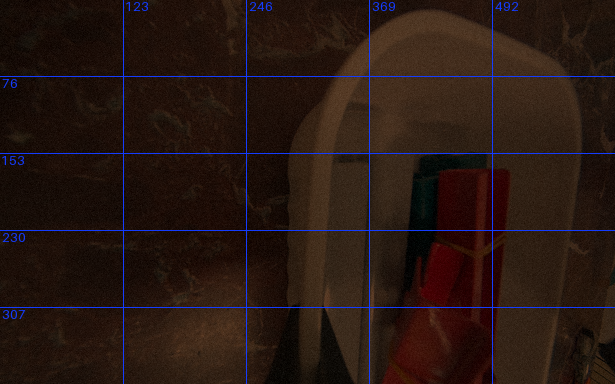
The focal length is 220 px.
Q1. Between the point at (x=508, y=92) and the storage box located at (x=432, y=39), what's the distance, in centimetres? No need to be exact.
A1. 8 cm

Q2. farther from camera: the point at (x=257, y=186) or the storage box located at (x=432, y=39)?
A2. the point at (x=257, y=186)

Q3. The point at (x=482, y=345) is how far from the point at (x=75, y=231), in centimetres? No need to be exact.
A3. 17 cm

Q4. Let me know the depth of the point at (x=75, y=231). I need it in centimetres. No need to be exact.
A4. 9 cm

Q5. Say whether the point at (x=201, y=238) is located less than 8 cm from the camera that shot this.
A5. no

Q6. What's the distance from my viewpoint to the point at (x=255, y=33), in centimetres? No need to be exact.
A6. 11 cm

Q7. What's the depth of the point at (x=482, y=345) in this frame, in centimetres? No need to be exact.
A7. 9 cm

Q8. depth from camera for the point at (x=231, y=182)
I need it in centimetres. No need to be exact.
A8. 11 cm

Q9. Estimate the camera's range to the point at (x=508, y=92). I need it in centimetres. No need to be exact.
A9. 11 cm

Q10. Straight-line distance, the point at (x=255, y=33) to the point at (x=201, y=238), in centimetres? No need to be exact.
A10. 10 cm

